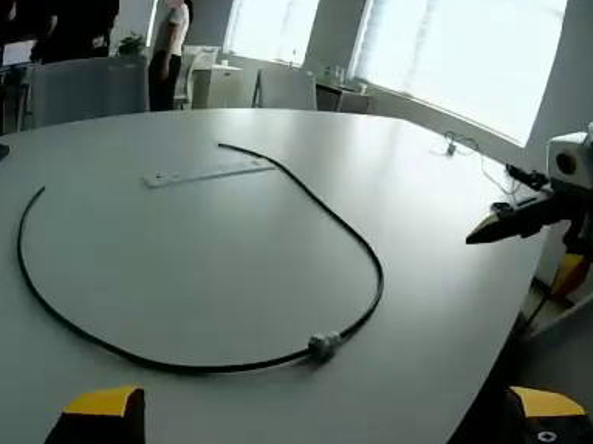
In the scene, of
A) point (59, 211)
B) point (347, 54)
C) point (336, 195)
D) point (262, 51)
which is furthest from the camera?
point (262, 51)

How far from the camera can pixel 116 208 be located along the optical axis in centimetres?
43.4

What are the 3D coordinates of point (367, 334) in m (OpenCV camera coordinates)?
(0.073, 0.116, 0.318)

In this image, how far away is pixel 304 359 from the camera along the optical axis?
0.28 m

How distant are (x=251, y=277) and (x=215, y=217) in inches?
5.17

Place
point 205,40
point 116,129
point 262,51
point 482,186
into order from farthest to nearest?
point 205,40, point 262,51, point 482,186, point 116,129

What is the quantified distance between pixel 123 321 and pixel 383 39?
3102 millimetres

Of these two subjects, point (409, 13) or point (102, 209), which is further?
point (409, 13)

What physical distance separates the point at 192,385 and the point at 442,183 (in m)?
0.74

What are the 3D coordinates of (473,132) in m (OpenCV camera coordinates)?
(1.347, -0.724, 2.211)

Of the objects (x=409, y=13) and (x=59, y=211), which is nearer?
(x=59, y=211)

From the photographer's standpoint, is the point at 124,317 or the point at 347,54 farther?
the point at 347,54

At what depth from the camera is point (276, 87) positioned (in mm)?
1823

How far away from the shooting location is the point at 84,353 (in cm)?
23.3

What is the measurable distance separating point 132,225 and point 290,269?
0.22m

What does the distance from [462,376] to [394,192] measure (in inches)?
16.84

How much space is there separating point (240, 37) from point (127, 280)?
4802 millimetres

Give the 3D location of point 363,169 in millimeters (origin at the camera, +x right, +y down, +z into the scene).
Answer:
(149, -120, 725)

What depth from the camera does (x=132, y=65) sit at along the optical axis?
97.6 cm

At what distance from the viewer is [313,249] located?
0.43 meters

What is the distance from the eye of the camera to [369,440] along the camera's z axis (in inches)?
8.53

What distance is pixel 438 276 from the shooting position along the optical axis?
1.399 feet

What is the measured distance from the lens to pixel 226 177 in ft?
1.88
